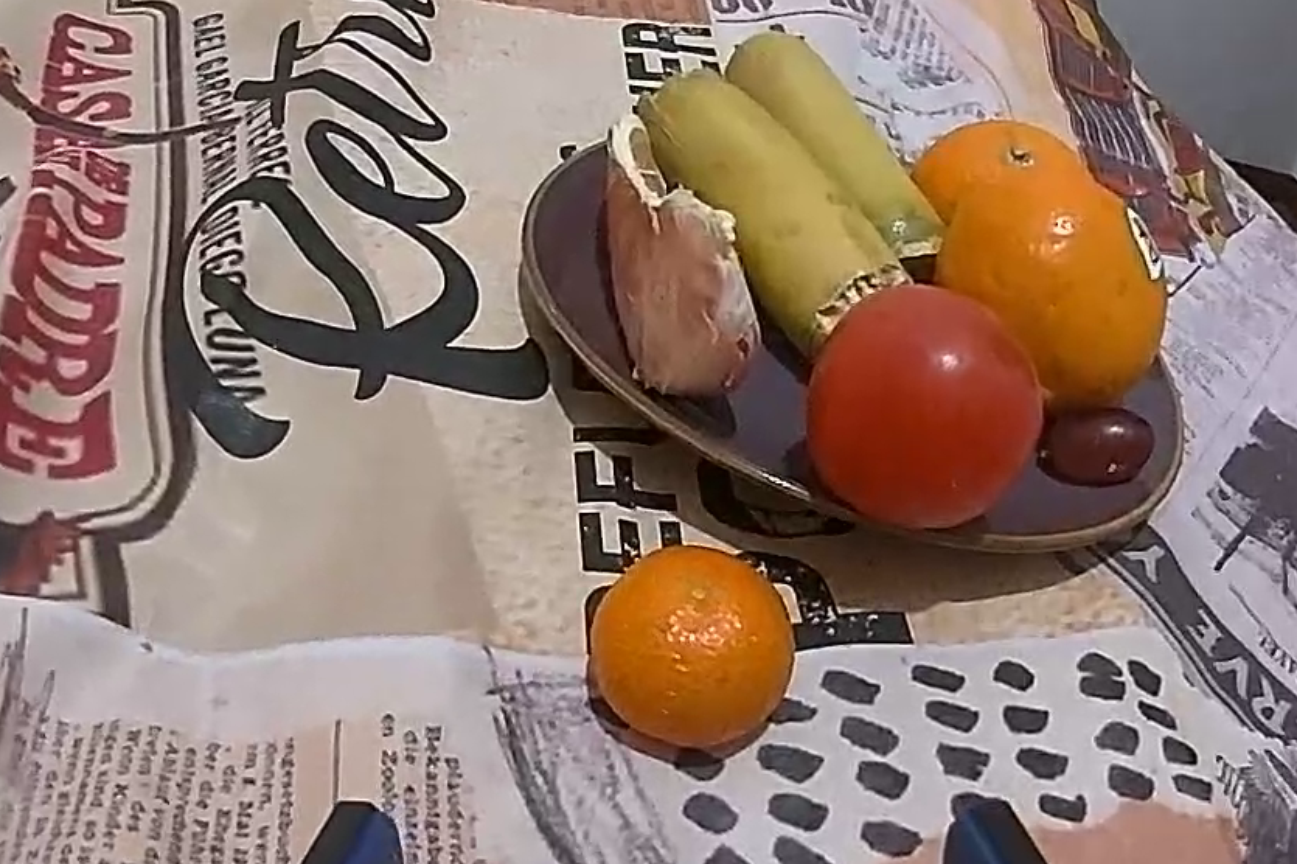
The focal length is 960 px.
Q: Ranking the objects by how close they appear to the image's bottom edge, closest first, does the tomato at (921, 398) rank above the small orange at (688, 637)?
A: no
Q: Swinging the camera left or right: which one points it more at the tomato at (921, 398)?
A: right
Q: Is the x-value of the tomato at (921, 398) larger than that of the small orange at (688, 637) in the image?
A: yes
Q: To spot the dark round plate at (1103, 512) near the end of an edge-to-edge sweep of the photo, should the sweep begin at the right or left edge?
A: left
